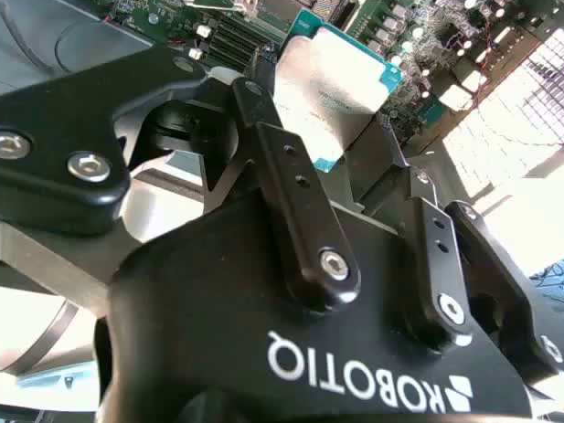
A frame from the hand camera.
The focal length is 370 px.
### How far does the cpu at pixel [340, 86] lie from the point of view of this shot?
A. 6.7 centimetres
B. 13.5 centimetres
B

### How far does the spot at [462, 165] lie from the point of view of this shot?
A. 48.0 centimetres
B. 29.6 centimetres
B

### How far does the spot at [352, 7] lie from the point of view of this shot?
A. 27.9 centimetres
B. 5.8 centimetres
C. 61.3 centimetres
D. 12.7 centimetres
A

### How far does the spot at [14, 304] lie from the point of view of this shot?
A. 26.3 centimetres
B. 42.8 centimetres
A

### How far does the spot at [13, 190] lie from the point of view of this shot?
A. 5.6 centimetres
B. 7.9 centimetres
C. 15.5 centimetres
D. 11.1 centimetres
A

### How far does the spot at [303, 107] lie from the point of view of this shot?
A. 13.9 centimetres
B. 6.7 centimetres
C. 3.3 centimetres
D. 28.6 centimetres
A

